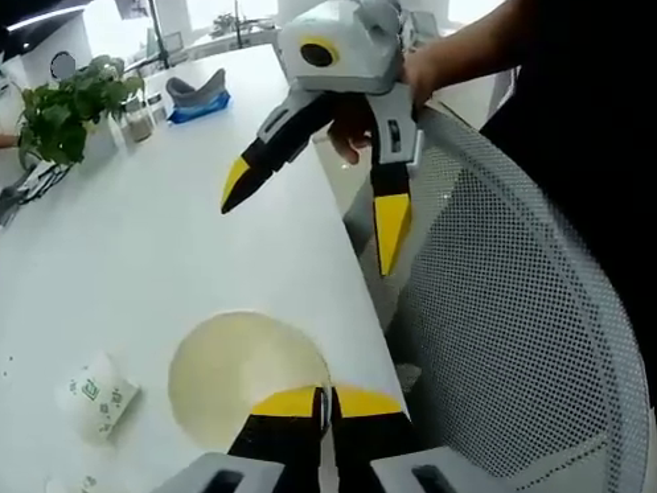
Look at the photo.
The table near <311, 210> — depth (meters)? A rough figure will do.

around 0.38 m

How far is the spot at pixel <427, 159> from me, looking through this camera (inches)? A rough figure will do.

around 11 in

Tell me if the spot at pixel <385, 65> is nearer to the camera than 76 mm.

no

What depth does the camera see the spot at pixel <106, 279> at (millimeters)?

around 306 mm

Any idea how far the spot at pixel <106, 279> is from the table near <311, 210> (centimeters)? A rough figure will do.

around 32 cm

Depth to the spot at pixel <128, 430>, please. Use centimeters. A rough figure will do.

around 18 cm

